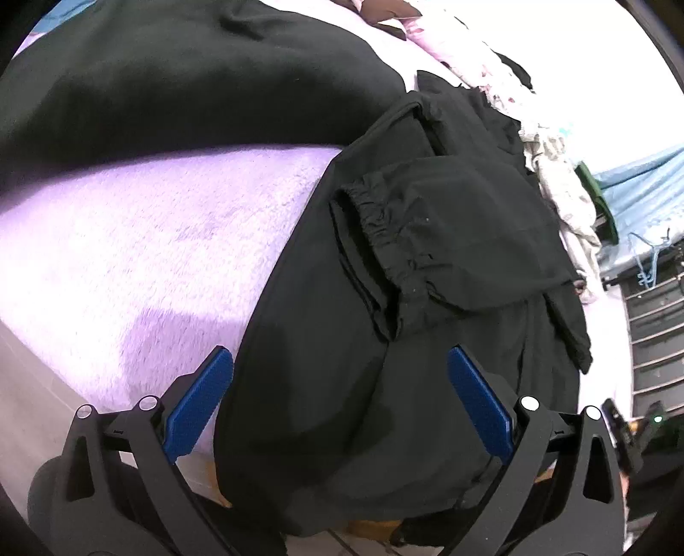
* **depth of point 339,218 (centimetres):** 15.8
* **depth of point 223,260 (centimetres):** 14.2
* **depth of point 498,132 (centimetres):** 41.8
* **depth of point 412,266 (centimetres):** 15.5
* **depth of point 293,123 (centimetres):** 16.8
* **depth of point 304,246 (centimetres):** 14.7
